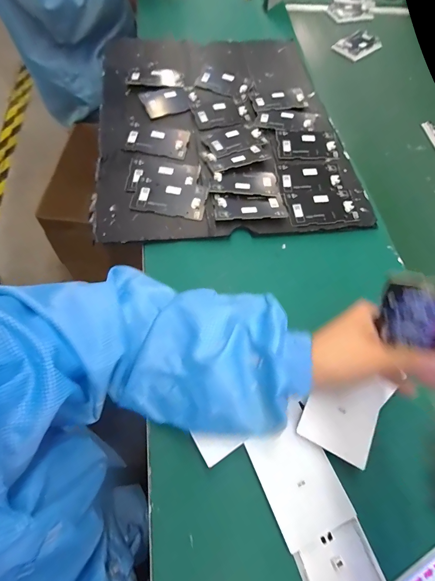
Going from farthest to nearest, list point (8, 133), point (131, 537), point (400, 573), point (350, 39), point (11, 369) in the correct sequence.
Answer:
point (8, 133) > point (350, 39) > point (131, 537) > point (400, 573) > point (11, 369)

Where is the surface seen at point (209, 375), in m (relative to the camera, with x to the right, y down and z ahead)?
(-0.007, 0.071, 0.254)

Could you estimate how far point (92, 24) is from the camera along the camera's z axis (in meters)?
0.704

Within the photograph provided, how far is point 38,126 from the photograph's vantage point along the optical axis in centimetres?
151.9

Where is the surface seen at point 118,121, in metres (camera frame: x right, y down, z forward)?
(-0.160, -0.273, 0.494)

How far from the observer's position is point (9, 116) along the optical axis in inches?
63.48

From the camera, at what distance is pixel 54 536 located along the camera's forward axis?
186mm

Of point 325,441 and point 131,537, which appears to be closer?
point 325,441

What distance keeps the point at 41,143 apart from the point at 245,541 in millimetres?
1676

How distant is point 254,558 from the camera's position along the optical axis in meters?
0.268

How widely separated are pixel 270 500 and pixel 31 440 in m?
0.209

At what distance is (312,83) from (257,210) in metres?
0.370

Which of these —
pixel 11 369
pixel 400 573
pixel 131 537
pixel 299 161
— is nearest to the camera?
pixel 11 369

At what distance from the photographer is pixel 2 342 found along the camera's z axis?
197 mm

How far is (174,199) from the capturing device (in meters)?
0.428

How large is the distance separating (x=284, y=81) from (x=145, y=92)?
0.273 metres

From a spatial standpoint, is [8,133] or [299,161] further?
[8,133]

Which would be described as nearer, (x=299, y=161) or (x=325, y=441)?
(x=325, y=441)

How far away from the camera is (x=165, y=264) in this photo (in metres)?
0.400

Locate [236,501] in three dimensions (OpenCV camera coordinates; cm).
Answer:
(1.8, 20.3, 29.4)

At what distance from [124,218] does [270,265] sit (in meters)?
0.207

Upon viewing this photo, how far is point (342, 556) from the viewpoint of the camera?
26.2 centimetres

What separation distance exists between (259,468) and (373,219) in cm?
35.9
